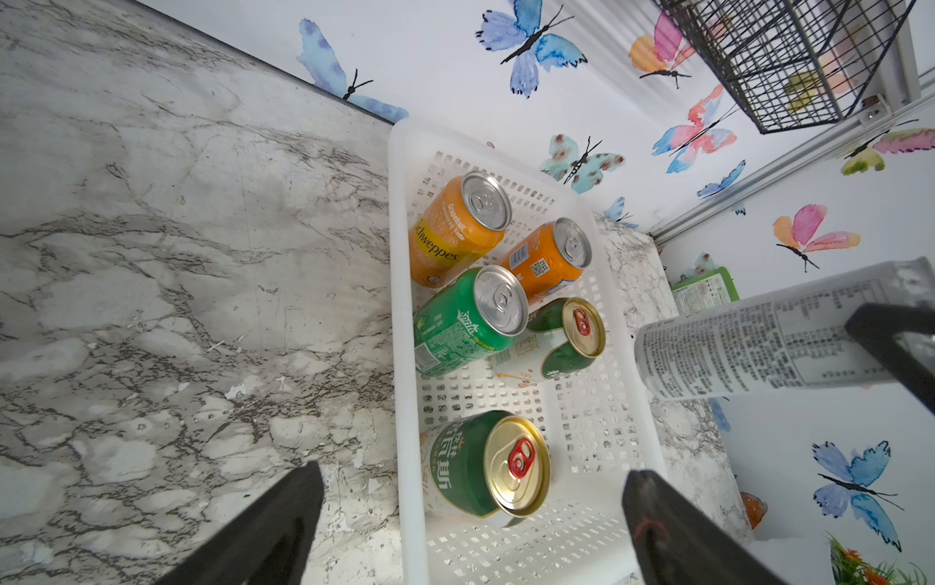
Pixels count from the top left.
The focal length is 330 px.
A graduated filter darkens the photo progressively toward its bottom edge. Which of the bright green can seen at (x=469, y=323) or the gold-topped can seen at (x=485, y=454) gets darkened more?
the gold-topped can
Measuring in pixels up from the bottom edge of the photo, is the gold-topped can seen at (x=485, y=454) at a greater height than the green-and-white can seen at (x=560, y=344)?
no
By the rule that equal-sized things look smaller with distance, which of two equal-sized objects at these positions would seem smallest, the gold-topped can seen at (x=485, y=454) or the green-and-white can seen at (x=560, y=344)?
the green-and-white can
